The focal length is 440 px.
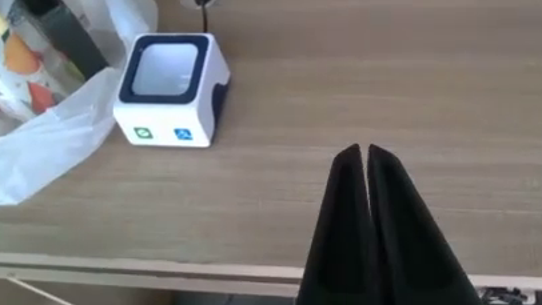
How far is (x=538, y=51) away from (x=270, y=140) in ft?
1.10

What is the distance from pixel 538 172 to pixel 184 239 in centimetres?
34.7

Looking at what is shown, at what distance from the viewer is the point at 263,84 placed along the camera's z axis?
519 mm

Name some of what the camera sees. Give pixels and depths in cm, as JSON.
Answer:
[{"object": "scanner", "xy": [171, 91], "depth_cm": 45.7}]

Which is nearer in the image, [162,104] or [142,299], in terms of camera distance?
[162,104]

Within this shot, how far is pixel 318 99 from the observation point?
494mm

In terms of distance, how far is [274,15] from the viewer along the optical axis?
59.1 cm

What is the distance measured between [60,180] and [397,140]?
35.3 cm

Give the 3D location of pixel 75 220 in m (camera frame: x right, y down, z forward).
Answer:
(-0.189, 0.067, 0.448)

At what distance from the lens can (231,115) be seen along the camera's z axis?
1.639 feet

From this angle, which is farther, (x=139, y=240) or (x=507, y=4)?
(x=507, y=4)

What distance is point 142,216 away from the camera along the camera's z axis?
43.7 cm

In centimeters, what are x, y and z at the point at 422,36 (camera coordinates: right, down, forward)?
(18.8, -14.4, 52.9)

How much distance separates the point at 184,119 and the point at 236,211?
0.11 m

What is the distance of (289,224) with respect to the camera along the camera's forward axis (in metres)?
0.41

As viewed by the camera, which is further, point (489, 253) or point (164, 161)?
point (164, 161)

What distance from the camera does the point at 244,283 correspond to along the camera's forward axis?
445 millimetres

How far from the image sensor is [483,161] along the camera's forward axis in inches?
16.22
